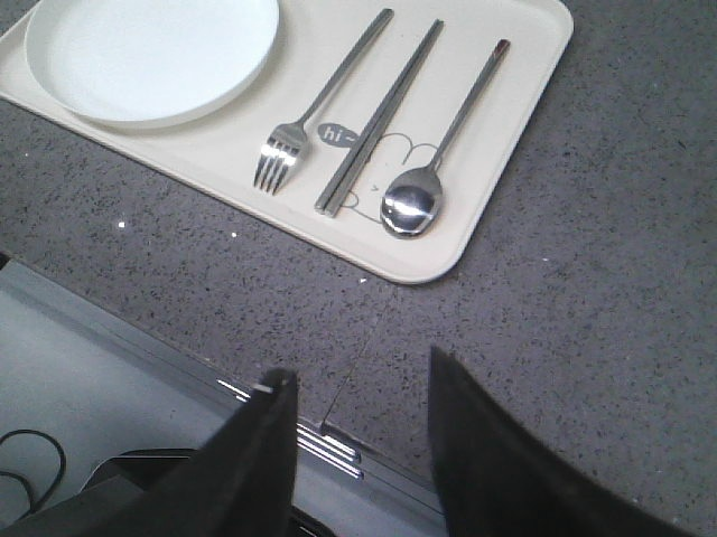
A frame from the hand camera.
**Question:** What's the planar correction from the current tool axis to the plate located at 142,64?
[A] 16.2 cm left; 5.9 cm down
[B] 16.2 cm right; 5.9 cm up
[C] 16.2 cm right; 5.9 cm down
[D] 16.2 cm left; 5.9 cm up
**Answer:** D

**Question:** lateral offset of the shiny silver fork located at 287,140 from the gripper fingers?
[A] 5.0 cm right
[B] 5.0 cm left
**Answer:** B

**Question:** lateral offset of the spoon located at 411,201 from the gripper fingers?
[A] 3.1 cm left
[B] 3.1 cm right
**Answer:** B

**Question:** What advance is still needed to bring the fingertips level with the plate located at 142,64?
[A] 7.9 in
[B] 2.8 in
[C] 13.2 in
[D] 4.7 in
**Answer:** C

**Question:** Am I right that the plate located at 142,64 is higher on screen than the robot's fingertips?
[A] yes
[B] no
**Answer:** A

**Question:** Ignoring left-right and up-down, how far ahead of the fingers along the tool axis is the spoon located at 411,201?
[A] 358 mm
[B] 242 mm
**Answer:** B

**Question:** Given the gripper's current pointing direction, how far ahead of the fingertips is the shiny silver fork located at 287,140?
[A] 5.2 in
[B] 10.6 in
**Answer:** B

